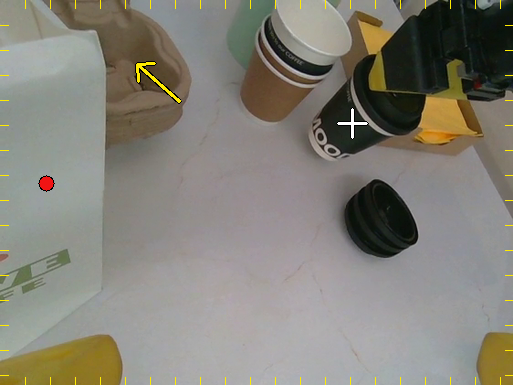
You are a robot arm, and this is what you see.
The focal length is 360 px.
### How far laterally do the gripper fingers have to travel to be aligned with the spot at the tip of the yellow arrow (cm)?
left 15.0 centimeters

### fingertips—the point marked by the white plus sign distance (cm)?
31.6 centimeters

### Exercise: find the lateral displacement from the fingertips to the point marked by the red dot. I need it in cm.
left 8.0 centimeters

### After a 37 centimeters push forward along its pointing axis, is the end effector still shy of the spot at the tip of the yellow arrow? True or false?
false

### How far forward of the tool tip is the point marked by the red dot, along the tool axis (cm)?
3.7 centimeters

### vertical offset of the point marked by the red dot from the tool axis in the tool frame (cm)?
up 3.3 centimeters

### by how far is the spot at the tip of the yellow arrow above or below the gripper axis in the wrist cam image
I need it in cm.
up 5.8 centimeters

